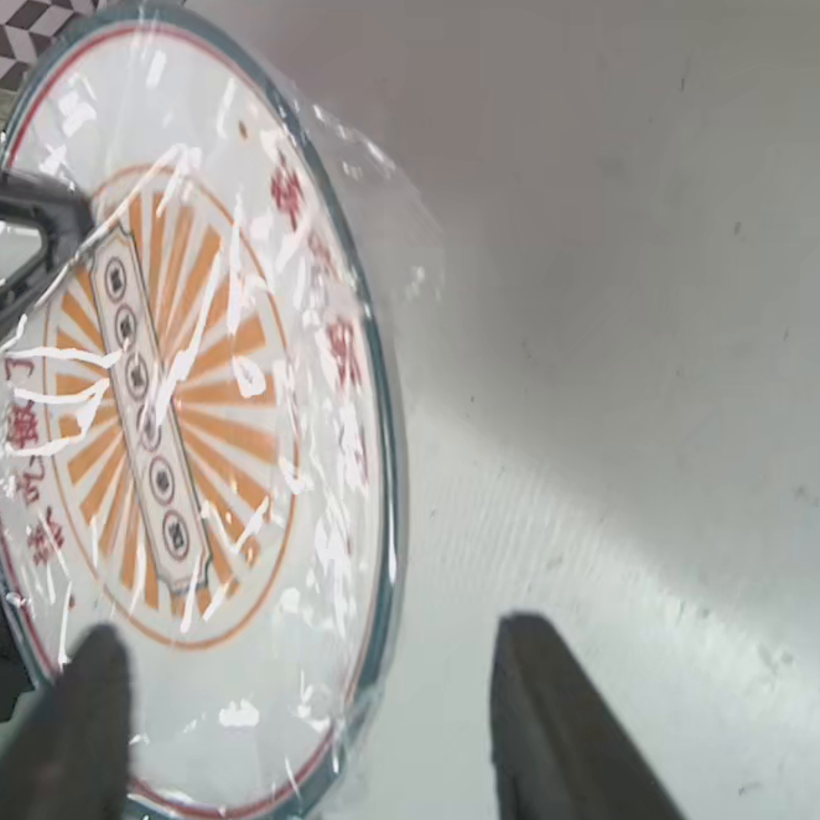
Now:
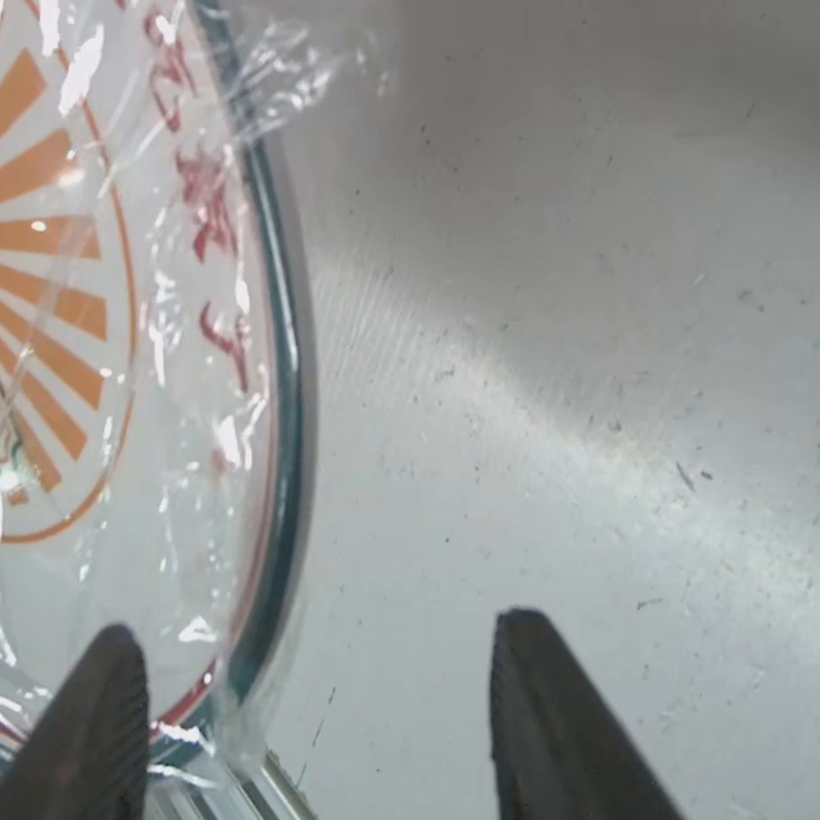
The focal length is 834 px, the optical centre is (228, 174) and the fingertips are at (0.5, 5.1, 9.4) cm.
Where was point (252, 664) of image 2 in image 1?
[347, 746]
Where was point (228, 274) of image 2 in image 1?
[355, 415]
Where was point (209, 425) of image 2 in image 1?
[339, 539]
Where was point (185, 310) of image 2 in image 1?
[327, 443]
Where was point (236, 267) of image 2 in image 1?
[360, 409]
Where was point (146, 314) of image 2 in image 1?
[303, 445]
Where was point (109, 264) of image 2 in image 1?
[280, 409]
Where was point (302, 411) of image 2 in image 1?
[398, 516]
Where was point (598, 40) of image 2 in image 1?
[658, 268]
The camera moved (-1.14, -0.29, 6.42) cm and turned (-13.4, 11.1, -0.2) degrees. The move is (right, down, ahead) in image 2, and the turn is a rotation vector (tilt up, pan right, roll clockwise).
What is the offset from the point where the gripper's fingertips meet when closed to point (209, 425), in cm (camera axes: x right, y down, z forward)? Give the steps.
In image 1: (339, 539)
Lens distortion: small, but non-square pixels can throw off triangulation
Depth by eye: about 11.0 cm
Right of the camera: about -0.3 cm
Down from the camera: about 3.1 cm
From the fingertips = (right, down, depth) - fingertips = (-0.3, 3.1, 11.0) - (0.5, 5.1, 9.4) = (-0.8, -2.0, 1.6) cm
Is that point where the fingertips would close? no
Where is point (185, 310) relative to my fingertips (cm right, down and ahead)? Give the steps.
In image 1: (327, 443)
Lens distortion: small, but non-square pixels can throw off triangulation
Depth by eye: about 10.9 cm
Right of the camera = (x - centre x) * depth / focal length = (185 - 228) * 10.9 / 834 = -0.6 cm
Down from the camera = (y - centre y) * depth / focal length = (310 - 174) * 10.9 / 834 = 1.8 cm
From the fingertips = (right, down, depth) - fingertips = (-0.6, 1.8, 10.9) - (0.5, 5.1, 9.4) = (-1.1, -3.3, 1.5) cm
Is that point where the fingertips would close? no
